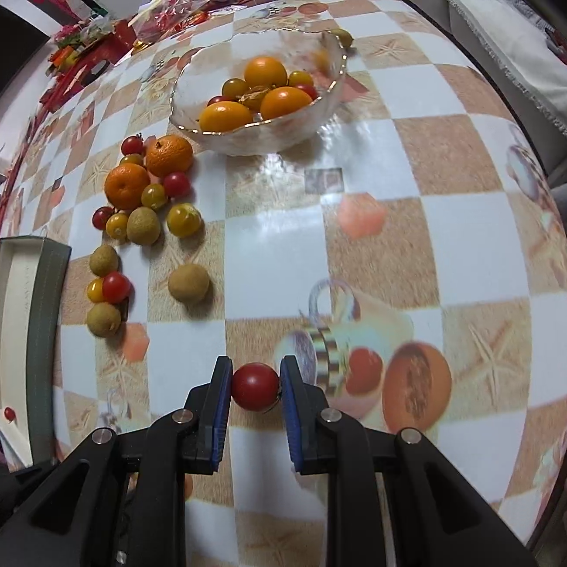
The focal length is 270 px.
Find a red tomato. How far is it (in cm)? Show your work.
Location: (255, 380)
Opposite edges: (255, 362), (255, 411)
Apparent size = 411 - 362 = 49 px
Actual size ≈ 2.3 cm
Depth = focal length × actual size / apparent size = 270 × 2.3 / 49 = 12.7 cm
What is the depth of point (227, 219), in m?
0.172
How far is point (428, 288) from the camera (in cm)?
12.5
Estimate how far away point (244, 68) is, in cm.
16.9
